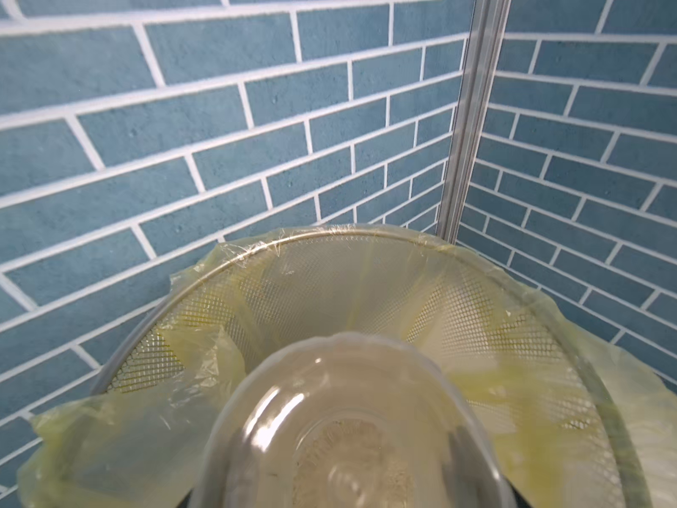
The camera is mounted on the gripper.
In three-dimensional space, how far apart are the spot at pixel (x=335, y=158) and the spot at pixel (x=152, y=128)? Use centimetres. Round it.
19cm
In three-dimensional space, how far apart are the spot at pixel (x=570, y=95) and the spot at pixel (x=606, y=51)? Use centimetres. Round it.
5cm
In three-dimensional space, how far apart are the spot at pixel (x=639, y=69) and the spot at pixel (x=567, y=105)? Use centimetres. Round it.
7cm
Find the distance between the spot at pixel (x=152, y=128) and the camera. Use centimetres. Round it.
24cm
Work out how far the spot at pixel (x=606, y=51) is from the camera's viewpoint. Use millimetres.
335mm
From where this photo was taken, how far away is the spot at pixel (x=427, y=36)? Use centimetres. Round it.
36cm
